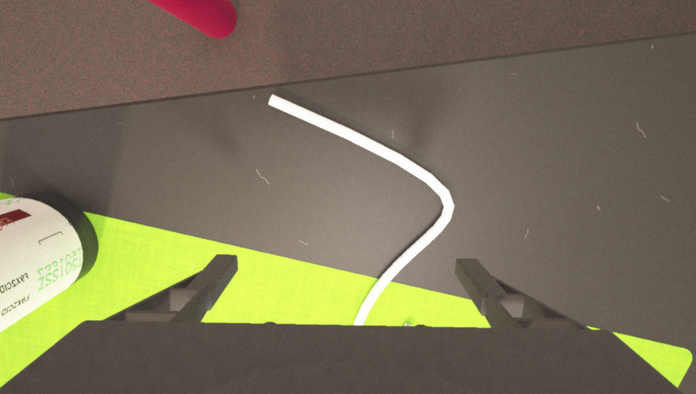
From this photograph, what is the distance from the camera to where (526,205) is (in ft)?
0.77

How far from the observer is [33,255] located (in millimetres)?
182

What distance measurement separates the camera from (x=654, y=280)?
0.25m

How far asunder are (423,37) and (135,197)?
76.9 centimetres

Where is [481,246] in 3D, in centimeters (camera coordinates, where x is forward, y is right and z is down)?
(24.0, 8.9, 3.3)

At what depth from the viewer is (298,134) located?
219 mm

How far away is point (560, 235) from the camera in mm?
240

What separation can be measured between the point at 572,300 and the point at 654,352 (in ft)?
0.26

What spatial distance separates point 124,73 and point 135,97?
56 millimetres

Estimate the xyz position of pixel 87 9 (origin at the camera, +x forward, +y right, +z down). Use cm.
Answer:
(78.9, -58.0, -41.6)

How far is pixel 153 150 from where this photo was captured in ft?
0.72

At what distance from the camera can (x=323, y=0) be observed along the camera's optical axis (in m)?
0.80

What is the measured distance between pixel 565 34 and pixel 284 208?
899 mm

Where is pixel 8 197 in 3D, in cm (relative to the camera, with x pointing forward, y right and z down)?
(22.2, -21.3, 0.0)

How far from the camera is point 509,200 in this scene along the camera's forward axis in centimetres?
23.3

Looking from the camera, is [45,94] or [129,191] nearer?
[129,191]

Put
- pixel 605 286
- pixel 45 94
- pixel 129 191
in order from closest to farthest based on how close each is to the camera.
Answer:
pixel 129 191, pixel 605 286, pixel 45 94

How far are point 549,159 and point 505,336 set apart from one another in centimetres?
18.9

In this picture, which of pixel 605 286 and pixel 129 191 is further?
pixel 605 286

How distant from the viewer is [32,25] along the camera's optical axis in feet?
2.60

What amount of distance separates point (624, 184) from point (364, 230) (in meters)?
0.17

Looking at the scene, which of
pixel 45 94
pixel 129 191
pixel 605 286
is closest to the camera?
pixel 129 191
